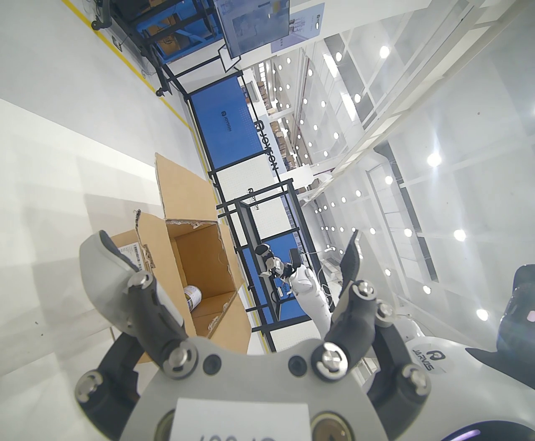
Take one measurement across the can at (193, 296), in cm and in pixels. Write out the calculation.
Physical size: about 5.8 cm
Endpoints: (190, 285), (196, 306)
Size in the image = sqrt((196 - 190)^2 + (306 - 285)^2) = 22 px
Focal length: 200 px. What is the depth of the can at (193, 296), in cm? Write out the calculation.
Distance from the camera = focal length * physical size / size in the image = 200 * 5.8 / 22 = 52.7 cm
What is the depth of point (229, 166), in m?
3.43
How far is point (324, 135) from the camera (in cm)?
554.7
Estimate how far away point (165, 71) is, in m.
2.76
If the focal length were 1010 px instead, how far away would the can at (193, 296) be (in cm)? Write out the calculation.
Distance from the camera = focal length * physical size / size in the image = 1010 * 5.8 / 22 = 266.3 cm
